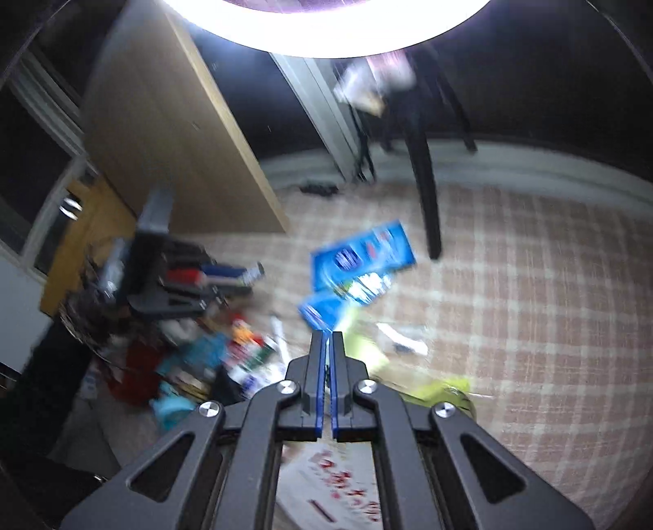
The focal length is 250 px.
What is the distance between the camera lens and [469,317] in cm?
21.5

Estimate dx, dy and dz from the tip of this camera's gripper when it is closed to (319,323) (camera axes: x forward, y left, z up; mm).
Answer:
(141, 11, -20)

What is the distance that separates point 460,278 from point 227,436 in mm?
249

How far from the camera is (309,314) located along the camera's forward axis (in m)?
0.280

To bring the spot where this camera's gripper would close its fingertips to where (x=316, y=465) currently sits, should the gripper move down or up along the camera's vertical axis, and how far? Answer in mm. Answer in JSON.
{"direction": "down", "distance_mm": 131}

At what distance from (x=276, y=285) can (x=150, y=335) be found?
0.790ft

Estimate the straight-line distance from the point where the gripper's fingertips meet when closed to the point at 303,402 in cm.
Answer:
5.6

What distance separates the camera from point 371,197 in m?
0.343

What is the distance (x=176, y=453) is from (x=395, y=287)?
0.249m

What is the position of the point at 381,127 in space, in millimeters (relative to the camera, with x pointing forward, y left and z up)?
(322, -78, 213)

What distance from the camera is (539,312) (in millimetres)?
181

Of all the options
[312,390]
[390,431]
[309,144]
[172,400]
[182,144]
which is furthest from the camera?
[309,144]

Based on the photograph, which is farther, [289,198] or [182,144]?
[289,198]

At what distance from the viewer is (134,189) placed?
46.8cm

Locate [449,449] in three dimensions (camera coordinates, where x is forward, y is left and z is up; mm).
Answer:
(47, -31, -46)

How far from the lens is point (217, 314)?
35.4 cm

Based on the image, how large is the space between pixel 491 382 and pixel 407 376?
82 mm

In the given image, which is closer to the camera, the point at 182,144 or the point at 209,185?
the point at 182,144

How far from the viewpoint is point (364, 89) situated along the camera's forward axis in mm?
185

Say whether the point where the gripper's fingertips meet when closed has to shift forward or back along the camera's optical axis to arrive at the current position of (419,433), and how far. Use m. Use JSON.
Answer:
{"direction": "back", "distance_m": 0.069}

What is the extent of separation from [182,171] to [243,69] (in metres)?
0.198

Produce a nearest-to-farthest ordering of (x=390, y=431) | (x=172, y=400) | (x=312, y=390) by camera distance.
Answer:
(x=390, y=431) < (x=312, y=390) < (x=172, y=400)

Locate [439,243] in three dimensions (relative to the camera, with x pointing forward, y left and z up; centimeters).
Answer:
(25.3, -12.0, 3.0)

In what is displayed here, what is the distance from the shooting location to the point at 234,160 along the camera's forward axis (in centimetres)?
29.4

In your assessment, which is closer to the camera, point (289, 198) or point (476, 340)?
point (476, 340)

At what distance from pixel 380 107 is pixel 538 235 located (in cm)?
22.5

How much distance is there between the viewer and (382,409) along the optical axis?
6.5cm
